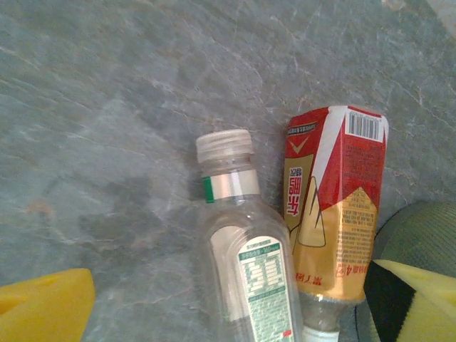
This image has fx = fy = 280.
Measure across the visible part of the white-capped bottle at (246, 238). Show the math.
Physical size ≈ 6.6 cm
Edges: (198, 246), (287, 232)
Apparent size = √((287 - 198)² + (246 - 232)²) = 90 px
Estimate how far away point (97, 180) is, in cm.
20.3
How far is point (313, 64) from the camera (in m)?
0.269
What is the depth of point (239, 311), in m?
0.176
